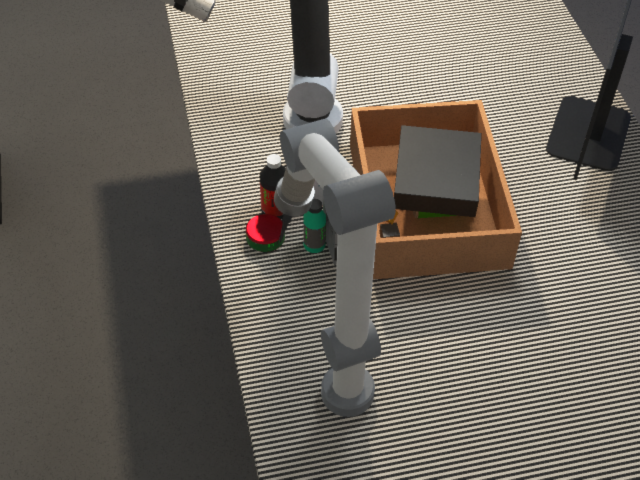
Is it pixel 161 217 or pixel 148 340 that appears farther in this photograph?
pixel 161 217

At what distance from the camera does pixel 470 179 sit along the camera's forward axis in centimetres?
204.1

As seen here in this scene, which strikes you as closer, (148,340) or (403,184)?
(403,184)

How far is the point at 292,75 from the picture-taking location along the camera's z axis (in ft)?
7.309

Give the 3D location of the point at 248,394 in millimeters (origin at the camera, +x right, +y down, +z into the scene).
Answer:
(-137, 296, 1856)

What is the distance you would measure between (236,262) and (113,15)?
204.5 centimetres

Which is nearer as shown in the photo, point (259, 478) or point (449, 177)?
point (259, 478)

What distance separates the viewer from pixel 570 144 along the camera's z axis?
2.288 m

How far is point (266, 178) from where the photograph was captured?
80.82 inches

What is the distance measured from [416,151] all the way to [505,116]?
0.384 meters

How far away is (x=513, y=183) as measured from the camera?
2.219 m

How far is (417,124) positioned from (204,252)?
101.9cm

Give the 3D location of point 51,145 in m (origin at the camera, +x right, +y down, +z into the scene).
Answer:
(-0.918, -0.323, 3.316)

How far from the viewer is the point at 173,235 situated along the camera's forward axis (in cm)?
306.4

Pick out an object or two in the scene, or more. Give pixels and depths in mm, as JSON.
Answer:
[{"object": "bottle", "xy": [314, 228], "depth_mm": 2019}, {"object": "can", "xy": [264, 233], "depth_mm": 2069}]

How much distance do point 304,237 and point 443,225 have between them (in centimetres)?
31.3

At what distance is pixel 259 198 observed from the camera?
7.156 ft

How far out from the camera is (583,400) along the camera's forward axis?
6.088ft
